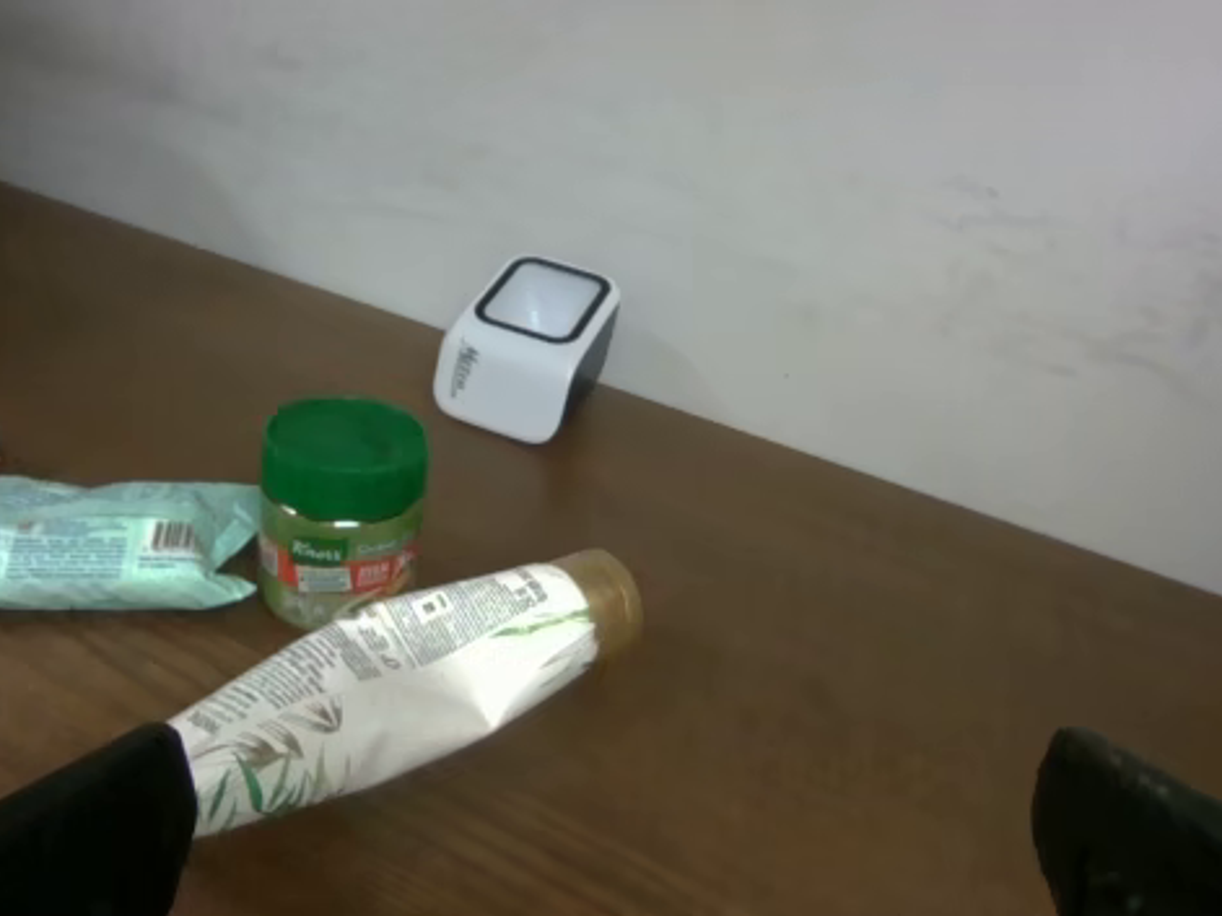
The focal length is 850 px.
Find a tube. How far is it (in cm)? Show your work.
Position in the image: (421, 670)
Endpoints: (368, 604), (436, 756)
Size in the image = sqrt((436 - 368)**2 + (756 - 604)**2) = 167 px
Actual size ~ 6.1 cm
Depth = focal length * actual size / size in the image = 850 * 6.1 / 167 = 31.0 cm
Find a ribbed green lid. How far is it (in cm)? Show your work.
Position in the image: (341, 442)
Endpoints: (263, 459), (426, 459)
Size in the image = 426 - 263 = 163 px
Actual size ~ 6.2 cm
Depth = focal length * actual size / size in the image = 850 * 6.2 / 163 = 32.3 cm
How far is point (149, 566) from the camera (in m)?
0.325
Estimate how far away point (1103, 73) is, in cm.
48.1
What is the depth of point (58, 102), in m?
0.761
